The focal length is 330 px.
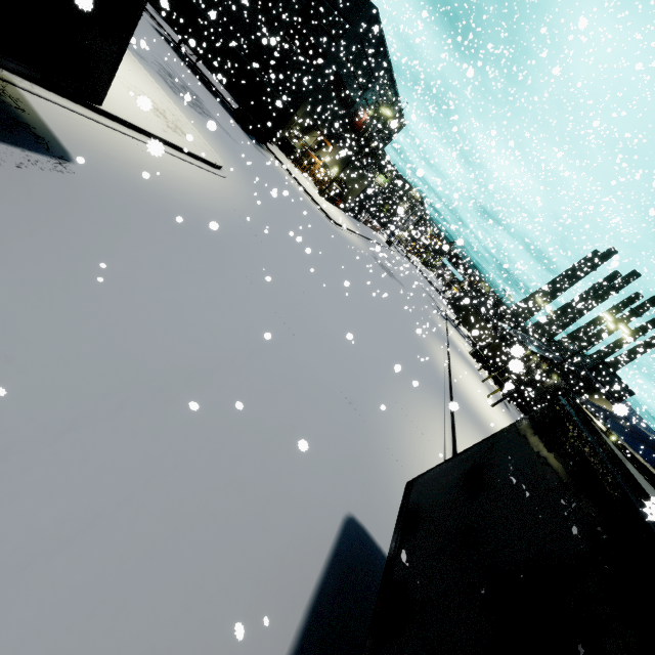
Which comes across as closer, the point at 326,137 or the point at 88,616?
the point at 88,616

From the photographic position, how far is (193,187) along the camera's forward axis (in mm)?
11305

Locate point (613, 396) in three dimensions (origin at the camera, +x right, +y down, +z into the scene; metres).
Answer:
(33.87, 8.18, 38.78)

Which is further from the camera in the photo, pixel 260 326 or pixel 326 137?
pixel 326 137

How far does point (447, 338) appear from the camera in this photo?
34.6 metres

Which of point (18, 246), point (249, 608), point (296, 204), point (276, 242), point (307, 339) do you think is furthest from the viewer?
point (296, 204)

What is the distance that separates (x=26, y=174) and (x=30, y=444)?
526 centimetres

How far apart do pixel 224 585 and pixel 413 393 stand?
11.4m

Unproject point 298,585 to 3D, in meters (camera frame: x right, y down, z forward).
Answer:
(-0.40, 3.56, 4.51)

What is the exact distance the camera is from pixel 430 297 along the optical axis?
57281 millimetres

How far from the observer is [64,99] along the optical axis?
8.60m

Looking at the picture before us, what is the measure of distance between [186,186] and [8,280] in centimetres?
772

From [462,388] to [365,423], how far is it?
14.6 m

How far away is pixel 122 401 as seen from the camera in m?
4.41

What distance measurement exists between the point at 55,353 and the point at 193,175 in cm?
1000

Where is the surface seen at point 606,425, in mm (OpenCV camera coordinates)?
(24576, 8613, 28859)

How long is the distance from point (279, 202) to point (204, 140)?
5.48 m

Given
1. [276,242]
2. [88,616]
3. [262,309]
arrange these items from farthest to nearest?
[276,242]
[262,309]
[88,616]

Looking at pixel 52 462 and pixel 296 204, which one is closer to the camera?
pixel 52 462

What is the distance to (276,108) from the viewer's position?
86.3 ft

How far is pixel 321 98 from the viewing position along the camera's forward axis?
34844 mm

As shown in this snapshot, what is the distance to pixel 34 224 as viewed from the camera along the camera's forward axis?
5.30m

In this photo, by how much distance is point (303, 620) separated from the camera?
4.24m
